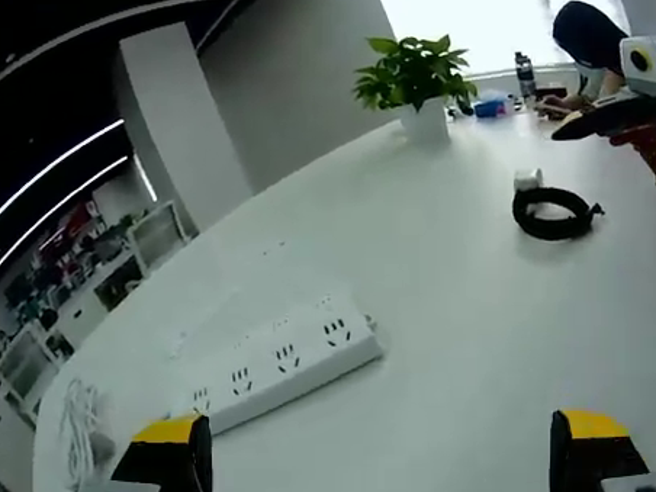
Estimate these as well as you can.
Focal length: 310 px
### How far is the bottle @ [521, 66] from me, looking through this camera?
896 millimetres

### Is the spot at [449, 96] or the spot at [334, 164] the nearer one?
the spot at [449, 96]

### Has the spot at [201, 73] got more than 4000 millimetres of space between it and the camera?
no

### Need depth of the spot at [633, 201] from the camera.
235 millimetres

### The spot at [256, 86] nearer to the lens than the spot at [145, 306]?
no

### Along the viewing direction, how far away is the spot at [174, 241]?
2120 millimetres

